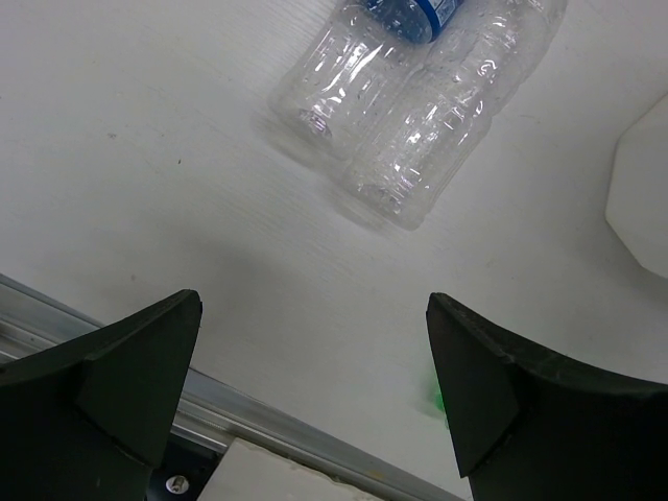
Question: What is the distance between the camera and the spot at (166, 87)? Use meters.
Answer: Approximately 0.280 meters.

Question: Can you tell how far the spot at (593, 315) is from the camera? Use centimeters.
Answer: The spot at (593, 315) sits about 35.6 centimeters away.

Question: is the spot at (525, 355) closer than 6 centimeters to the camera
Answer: no

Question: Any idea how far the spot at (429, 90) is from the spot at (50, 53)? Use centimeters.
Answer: 24.9 centimeters or so.

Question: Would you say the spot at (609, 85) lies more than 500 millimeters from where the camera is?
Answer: no

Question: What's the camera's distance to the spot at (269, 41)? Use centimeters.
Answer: Looks like 27.7 centimeters.

